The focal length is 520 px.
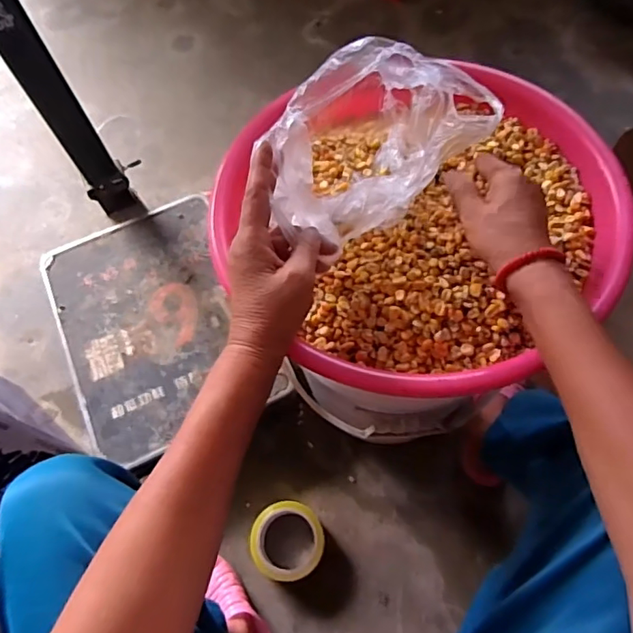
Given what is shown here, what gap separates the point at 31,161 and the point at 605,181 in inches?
45.11

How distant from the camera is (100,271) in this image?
0.895 m

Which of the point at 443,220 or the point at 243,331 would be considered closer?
the point at 243,331

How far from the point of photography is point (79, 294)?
87.9 centimetres

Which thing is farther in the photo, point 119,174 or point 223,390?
point 119,174

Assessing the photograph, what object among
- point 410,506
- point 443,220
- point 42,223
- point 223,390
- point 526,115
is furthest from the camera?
point 42,223

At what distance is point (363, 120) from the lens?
0.551 metres

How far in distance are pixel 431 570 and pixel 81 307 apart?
690 millimetres

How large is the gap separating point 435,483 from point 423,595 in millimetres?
161

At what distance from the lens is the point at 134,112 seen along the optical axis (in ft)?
3.806

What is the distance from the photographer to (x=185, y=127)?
1.188 metres

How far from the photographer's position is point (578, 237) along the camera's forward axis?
47.2cm

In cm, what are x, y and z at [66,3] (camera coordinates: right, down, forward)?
(-62.0, -77.8, 130.0)

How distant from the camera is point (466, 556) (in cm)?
77.9

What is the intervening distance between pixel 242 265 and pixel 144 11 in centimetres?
126.4

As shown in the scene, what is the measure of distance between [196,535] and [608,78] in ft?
4.145

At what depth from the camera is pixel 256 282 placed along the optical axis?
0.362 meters

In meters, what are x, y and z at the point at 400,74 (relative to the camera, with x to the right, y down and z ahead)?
(0.070, -0.200, 0.432)

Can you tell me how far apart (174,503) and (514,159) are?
0.439 meters

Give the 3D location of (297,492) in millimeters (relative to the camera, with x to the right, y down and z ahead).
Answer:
(-30, 278, 826)

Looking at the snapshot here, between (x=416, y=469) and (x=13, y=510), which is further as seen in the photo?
(x=416, y=469)

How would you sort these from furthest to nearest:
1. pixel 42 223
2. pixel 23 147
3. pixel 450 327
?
1. pixel 23 147
2. pixel 42 223
3. pixel 450 327

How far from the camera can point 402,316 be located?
16.81 inches
